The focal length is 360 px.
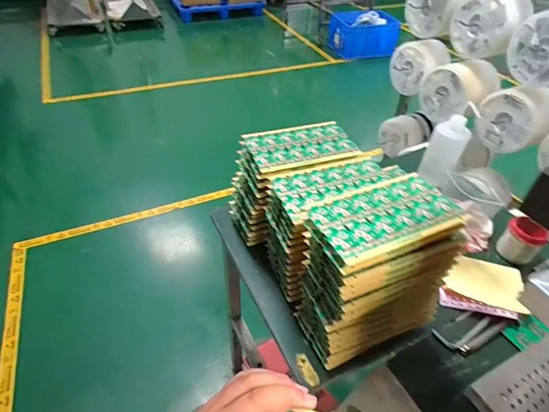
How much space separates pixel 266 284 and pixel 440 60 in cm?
105.9

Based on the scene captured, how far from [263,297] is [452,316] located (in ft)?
1.068

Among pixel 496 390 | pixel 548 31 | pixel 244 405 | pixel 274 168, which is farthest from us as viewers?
pixel 548 31

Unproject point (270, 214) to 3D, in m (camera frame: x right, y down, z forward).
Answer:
(-0.007, 0.014, 0.552)

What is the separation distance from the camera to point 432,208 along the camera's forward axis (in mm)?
436

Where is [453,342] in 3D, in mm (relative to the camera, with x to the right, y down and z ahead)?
(281, 213, 569)

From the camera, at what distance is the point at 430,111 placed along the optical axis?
3.965 ft

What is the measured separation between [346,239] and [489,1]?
977 mm

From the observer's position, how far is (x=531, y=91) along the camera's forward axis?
0.975m

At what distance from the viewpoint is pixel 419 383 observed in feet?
1.762

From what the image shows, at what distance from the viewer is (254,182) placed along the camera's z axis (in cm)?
57.7

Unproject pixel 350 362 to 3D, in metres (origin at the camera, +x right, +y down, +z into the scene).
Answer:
(0.111, 0.227, 0.528)

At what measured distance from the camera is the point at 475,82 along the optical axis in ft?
3.600

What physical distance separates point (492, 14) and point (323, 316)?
3.253ft

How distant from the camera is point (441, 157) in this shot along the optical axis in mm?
804

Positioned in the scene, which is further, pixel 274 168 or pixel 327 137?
pixel 327 137

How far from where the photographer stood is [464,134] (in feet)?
2.525

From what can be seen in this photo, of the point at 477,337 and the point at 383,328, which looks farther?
the point at 477,337

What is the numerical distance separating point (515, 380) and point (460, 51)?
41.37 inches

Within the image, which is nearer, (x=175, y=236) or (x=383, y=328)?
(x=383, y=328)

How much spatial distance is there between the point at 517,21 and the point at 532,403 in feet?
3.262

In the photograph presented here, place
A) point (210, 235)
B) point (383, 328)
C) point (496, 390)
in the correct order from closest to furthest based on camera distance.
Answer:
point (496, 390)
point (383, 328)
point (210, 235)

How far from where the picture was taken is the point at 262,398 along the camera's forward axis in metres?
0.300
